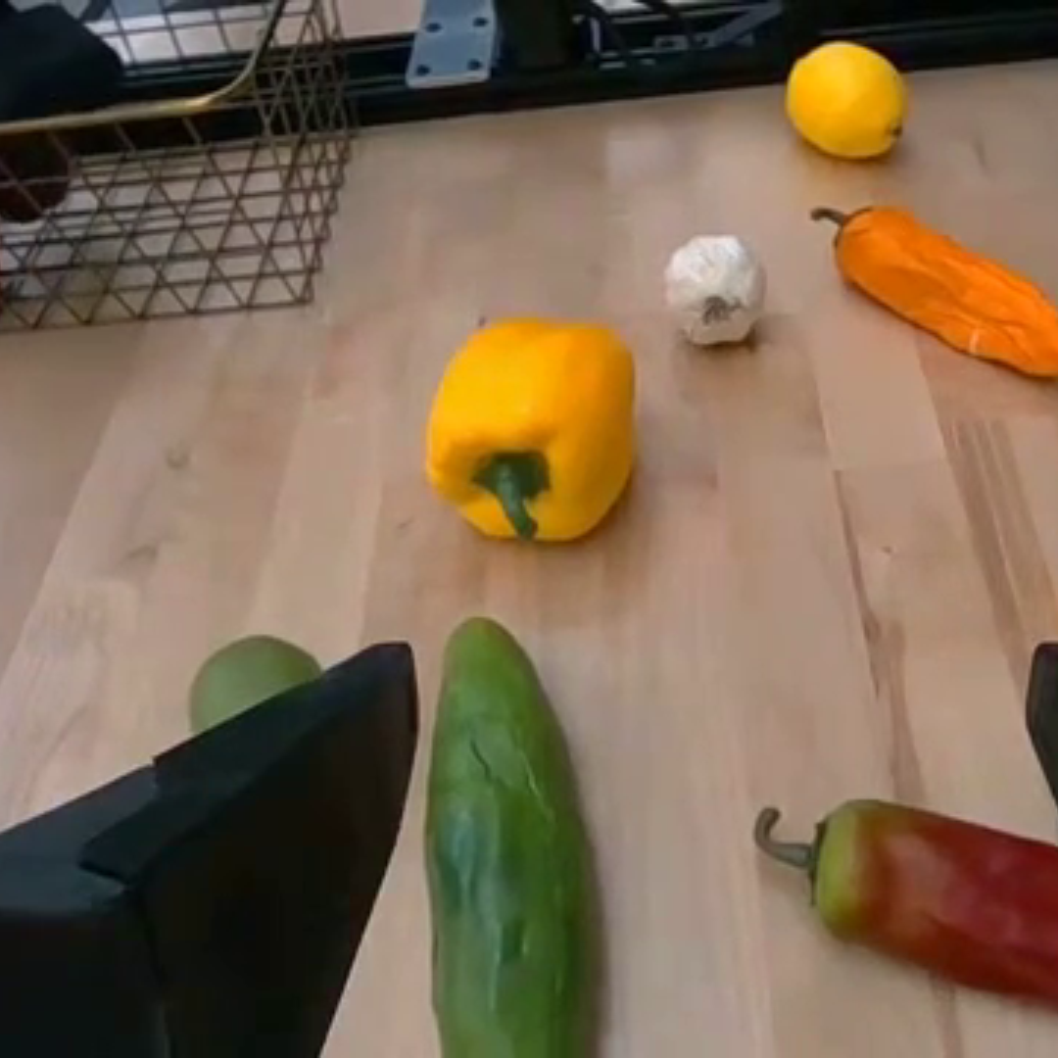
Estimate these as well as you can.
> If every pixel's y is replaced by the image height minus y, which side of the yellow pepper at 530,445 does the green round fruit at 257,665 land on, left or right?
Left
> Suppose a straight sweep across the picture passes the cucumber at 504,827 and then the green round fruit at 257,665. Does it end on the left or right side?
Left
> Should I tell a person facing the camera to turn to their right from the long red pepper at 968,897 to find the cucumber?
Yes
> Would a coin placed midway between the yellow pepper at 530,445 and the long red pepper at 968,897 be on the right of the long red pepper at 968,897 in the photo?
No
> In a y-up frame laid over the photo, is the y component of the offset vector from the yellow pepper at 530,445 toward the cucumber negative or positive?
Negative
